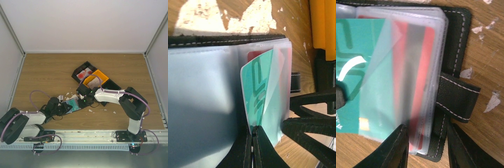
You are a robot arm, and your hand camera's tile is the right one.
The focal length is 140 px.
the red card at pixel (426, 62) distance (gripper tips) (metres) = 0.049
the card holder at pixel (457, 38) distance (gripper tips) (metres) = 0.064
